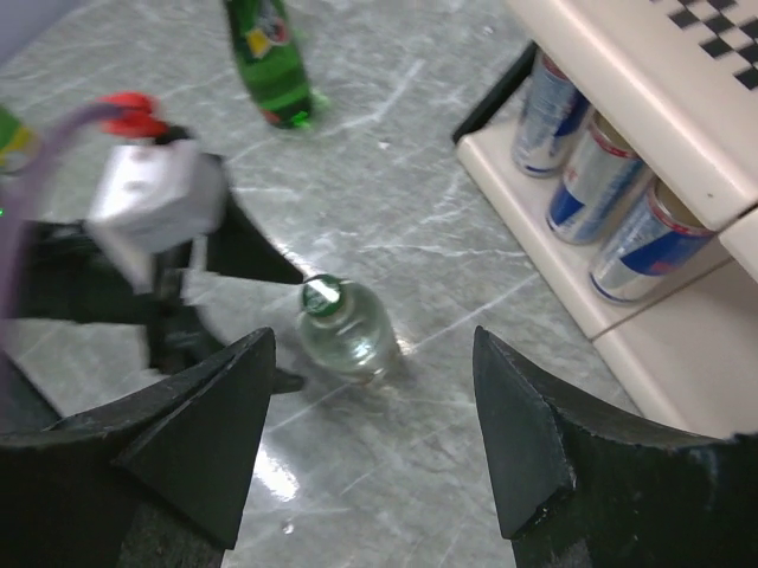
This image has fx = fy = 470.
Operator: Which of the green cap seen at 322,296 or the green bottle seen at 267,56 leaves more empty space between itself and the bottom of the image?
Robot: the green bottle
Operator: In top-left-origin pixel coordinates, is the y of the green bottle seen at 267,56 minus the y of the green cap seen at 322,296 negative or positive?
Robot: negative
